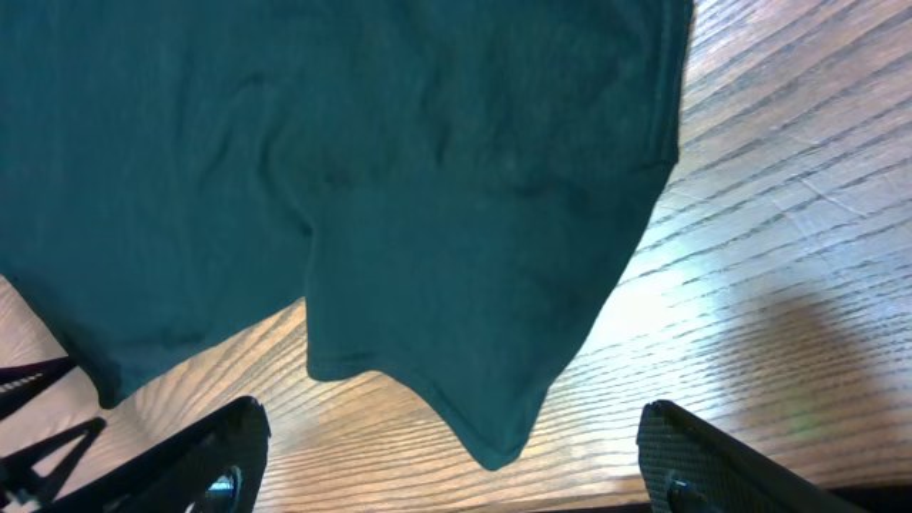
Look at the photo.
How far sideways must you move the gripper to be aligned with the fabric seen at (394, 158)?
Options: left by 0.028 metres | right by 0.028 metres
left by 0.028 metres
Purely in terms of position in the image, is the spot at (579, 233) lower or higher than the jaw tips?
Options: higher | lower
higher
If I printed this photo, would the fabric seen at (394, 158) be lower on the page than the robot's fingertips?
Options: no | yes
no
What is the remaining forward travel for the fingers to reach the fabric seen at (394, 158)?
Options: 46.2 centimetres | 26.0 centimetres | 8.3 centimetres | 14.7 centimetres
14.7 centimetres
